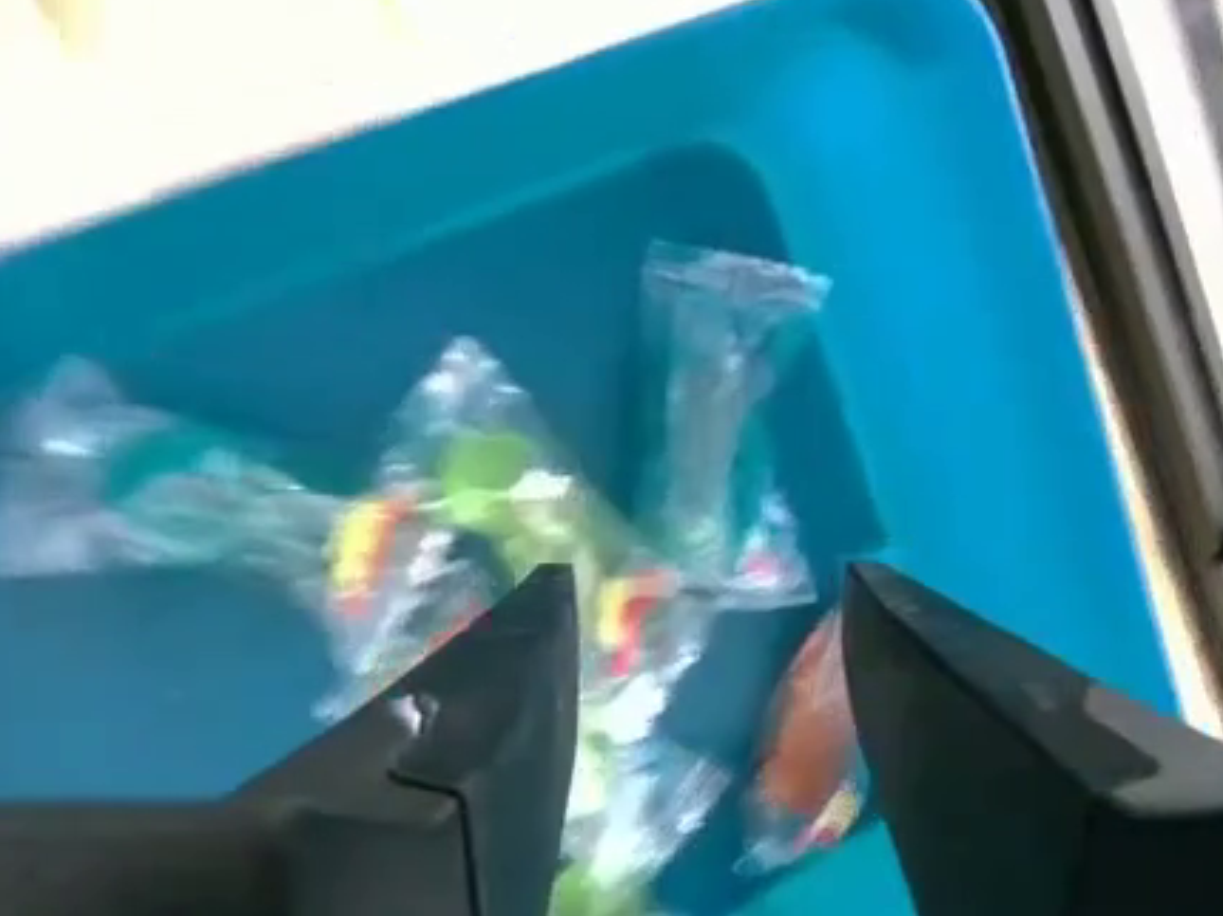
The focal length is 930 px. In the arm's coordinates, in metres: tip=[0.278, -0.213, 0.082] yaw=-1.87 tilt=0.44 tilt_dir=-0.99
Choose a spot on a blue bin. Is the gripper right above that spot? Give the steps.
Blue bin: at (794, 132)
Spot straight below the gripper: (590, 541)
Offset right in the image ≈ 0.040 m
Offset up in the image ≈ 0.081 m
Image right, in the arm's axes = (cos(yaw), sin(yaw)) = (cos(-1.87), sin(-1.87)) = (-0.295, -0.956)
Image up, in the arm's axes = (-sin(yaw), cos(yaw)) = (0.956, -0.295)
Move = offset right * image right + offset up * image up = 0.040 * (-0.295, -0.956) + 0.081 * (0.956, -0.295) = (0.066, -0.062) m
New position = tip + move = (0.278, -0.213) + (0.066, -0.062) = (0.344, -0.275) m
Distance to move = sqrt(0.066^2 + (-0.062)^2) = 0.091 m
Lined up (within 0.02 m)? 0.091 >= 0.02, so no
